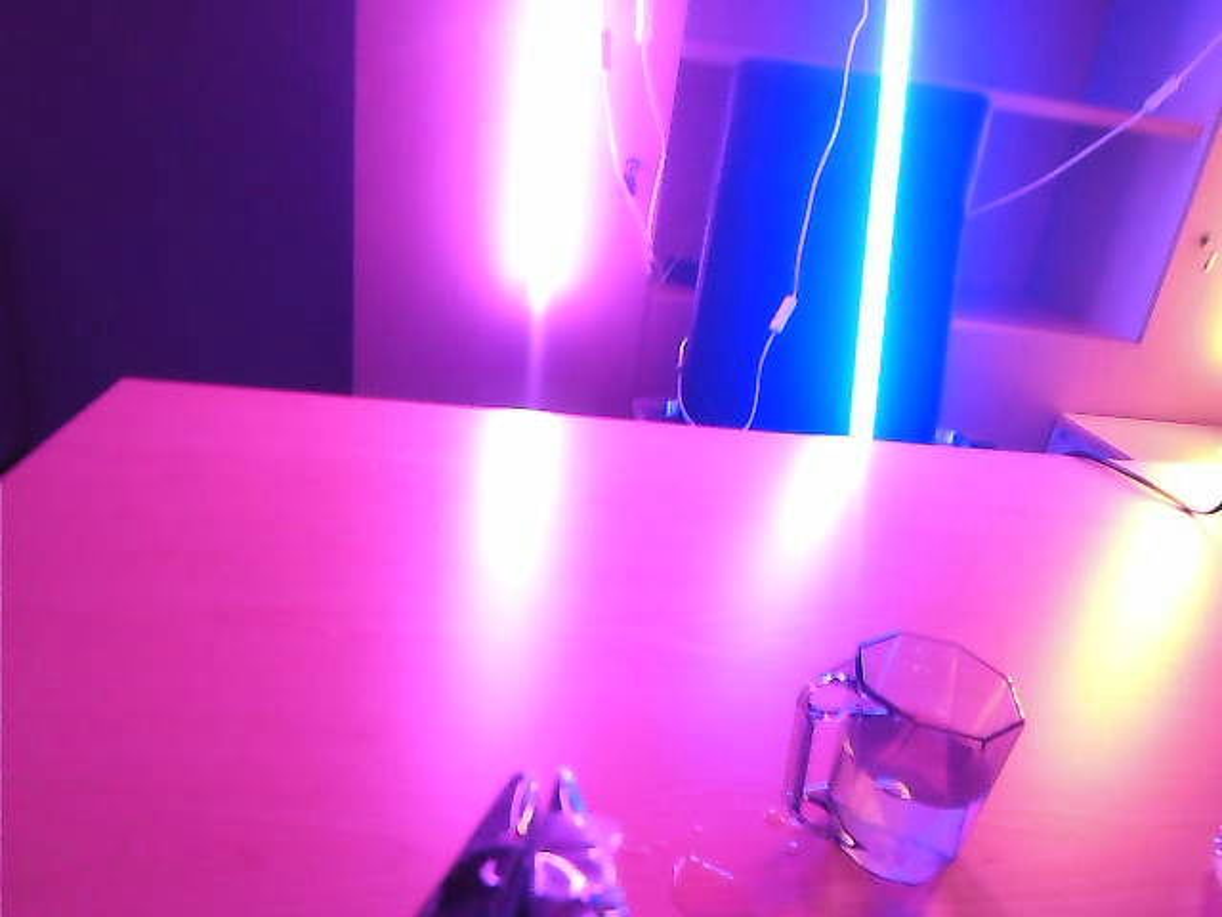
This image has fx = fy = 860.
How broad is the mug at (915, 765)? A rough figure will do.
My estimate is 10 cm.

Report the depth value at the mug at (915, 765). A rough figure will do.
Somewhere near 40 cm.

